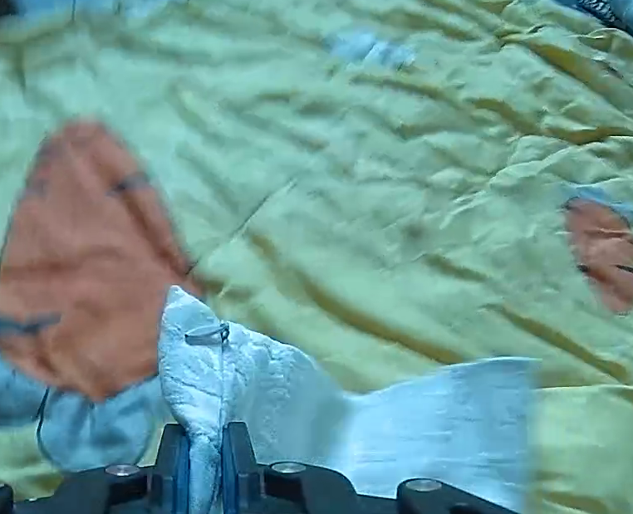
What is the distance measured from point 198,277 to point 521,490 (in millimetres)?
156

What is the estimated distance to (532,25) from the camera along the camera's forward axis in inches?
20.46

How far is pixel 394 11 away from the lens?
1.664 ft

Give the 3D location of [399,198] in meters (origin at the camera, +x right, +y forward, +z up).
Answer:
(0.043, 0.313, 0.030)

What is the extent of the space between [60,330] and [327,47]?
0.30 meters

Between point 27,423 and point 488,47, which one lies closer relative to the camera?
point 27,423

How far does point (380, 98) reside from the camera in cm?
38.9

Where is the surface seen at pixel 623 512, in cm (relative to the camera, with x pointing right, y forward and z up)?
(11.7, 19.3, -8.9)

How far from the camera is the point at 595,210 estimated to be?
1.076ft

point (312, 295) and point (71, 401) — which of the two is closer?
point (71, 401)

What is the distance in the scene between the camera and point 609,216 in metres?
0.32

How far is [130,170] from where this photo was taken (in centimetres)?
31.3

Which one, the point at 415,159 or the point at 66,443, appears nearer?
the point at 66,443

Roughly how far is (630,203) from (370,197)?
6.42 inches

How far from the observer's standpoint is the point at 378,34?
46.7 centimetres

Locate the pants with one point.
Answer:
(211,370)

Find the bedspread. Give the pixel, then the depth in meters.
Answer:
[377, 171], 0.329 meters

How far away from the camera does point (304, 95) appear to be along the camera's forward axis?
1.253 ft

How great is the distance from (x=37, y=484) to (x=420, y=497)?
0.489ft
